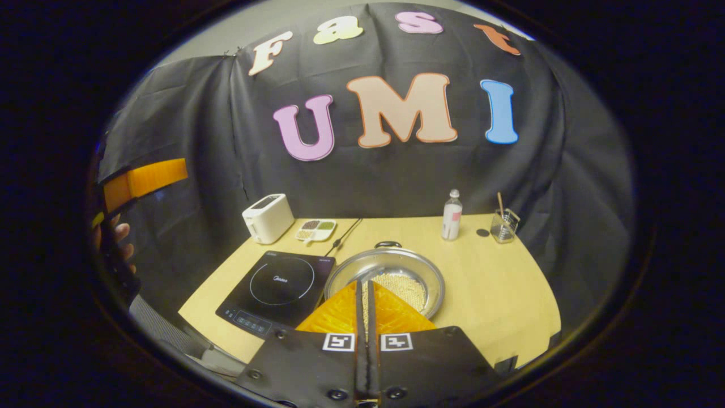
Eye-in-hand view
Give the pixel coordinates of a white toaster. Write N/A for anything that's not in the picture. (267, 218)
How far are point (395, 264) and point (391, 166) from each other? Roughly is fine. Approx. 17 inches.
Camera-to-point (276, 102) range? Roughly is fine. Approx. 22 inches.
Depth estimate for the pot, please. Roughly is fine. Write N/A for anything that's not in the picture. Approx. 19 inches.
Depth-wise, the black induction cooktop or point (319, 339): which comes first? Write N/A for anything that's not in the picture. Point (319, 339).
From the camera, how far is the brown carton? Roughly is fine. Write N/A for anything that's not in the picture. N/A
